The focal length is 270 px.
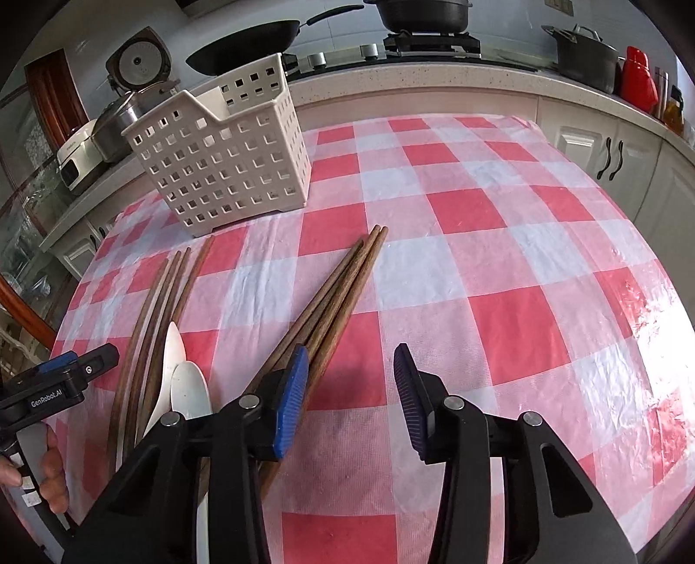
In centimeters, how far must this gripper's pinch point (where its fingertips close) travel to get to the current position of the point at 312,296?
6.4

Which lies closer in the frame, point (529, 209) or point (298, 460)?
point (298, 460)

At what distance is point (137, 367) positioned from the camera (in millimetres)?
166

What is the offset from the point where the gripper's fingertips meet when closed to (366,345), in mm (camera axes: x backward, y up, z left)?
(-21, 3, -9)

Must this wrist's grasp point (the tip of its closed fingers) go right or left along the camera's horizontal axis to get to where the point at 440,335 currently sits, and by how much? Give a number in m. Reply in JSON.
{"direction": "right", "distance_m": 0.051}

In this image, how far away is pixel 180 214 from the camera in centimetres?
23.3

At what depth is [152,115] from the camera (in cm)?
14.4

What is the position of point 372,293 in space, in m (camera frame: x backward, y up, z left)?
(-0.172, -0.004, -0.015)

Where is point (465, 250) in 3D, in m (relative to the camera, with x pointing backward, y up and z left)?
(-0.178, 0.026, -0.084)

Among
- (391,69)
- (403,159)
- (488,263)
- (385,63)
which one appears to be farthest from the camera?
(385,63)

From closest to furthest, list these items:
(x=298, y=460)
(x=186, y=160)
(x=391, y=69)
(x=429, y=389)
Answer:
(x=429, y=389) → (x=298, y=460) → (x=186, y=160) → (x=391, y=69)

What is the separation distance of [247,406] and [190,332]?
0.141 meters

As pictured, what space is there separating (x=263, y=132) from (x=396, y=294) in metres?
0.162

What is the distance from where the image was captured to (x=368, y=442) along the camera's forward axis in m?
0.117

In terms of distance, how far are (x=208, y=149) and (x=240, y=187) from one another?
0.163 feet

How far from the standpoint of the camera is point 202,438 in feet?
0.210

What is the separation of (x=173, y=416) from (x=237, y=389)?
8.4 centimetres

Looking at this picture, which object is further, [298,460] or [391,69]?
[391,69]

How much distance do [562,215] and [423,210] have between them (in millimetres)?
138

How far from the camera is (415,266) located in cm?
17.8

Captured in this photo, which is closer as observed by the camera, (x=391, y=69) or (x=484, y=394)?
(x=484, y=394)

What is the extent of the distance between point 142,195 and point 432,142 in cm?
59.3

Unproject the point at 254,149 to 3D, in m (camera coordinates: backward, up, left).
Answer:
(-0.192, 0.115, 0.079)

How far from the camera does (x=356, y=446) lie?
4.58 inches

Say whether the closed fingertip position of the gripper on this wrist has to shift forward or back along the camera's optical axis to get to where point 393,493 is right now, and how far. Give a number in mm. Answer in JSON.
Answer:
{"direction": "back", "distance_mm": 31}

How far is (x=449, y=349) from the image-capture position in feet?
0.454

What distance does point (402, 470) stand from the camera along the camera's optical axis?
0.343ft
